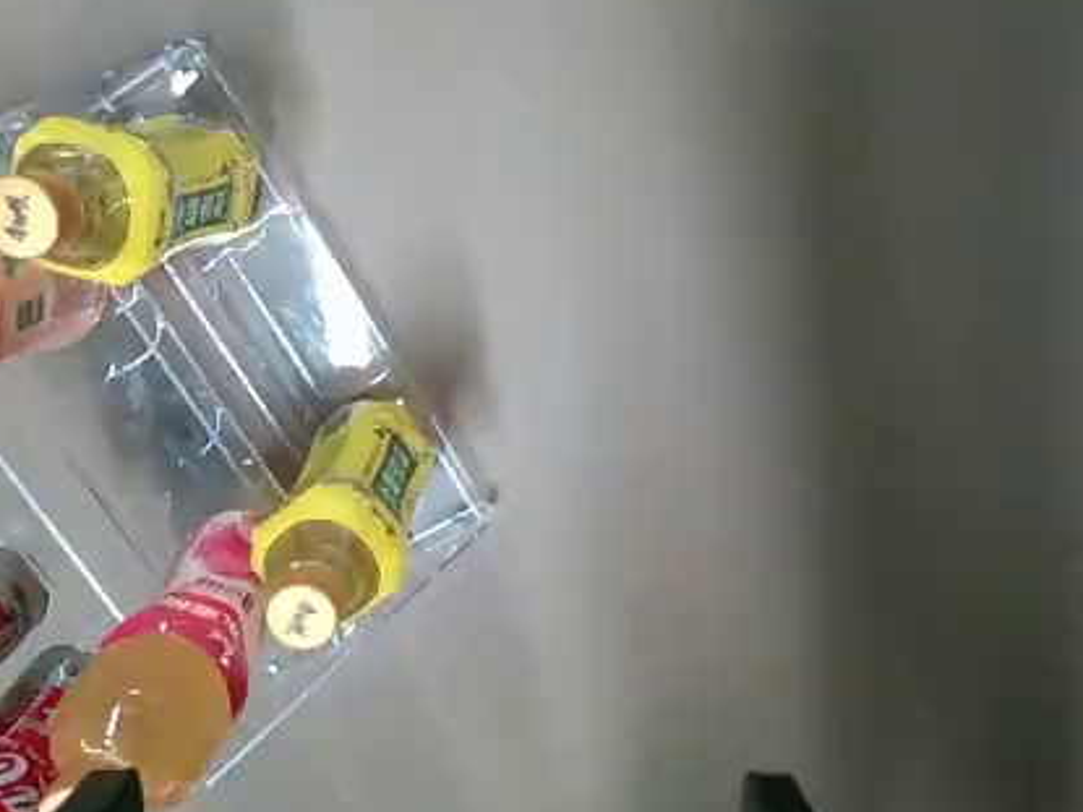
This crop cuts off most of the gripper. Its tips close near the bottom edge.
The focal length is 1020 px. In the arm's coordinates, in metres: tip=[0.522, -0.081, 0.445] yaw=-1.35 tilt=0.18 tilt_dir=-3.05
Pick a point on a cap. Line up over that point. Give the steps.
Cap: at (19, 204)
Going straight down, the gripper lands at: (518, 314)
Gap right in the image ≈ -0.169 m
Gap up in the image ≈ 0.077 m
Image right, in the arm's axes = (cos(yaw), sin(yaw)) = (cos(-1.35), sin(-1.35)) = (0.219, -0.976)
Image up, in the arm's axes = (-sin(yaw), cos(yaw)) = (0.976, 0.219)
Move = gap right × image right + gap up × image up = -0.169 × (0.219, -0.976) + 0.077 × (0.976, 0.219) = (0.038, 0.182) m
New position = tip + move = (0.522, -0.081) + (0.038, 0.182) = (0.560, 0.101) m
Length of the move = √(0.038² + 0.182²) = 0.186 m
Already lined up (within 0.02 m)? 0.186 ≥ 0.02, so no
